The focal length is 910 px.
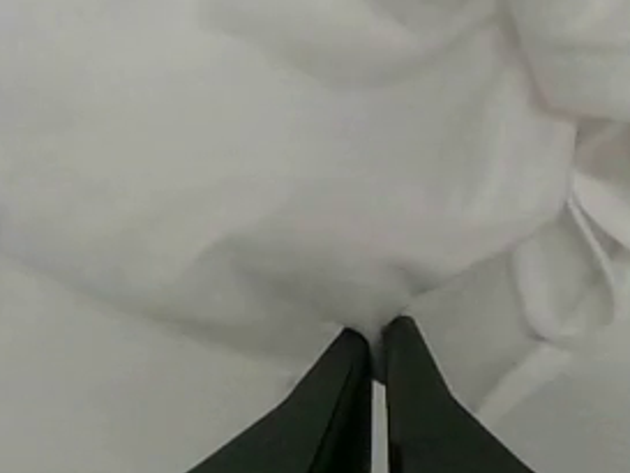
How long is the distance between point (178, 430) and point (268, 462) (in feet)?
0.58

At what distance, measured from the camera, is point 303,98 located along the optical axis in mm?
199

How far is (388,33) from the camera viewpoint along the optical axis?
197 mm

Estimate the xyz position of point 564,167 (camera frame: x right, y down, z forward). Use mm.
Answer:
(58, -16, 206)

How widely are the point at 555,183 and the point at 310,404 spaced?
0.384 feet

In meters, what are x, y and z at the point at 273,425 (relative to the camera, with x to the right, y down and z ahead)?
(-0.004, 0.021, 0.102)

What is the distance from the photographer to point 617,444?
220 mm

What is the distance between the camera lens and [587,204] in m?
0.21

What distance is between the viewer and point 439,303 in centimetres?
23.6

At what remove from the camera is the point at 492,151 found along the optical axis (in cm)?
20.2

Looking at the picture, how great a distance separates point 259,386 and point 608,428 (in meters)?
0.09

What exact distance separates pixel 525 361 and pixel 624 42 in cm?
8.5

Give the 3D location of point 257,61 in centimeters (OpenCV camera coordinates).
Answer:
(-1.2, -3.8, 19.9)

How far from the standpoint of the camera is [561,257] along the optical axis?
0.728 ft

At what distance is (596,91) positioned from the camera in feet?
0.63

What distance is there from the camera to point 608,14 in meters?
0.19
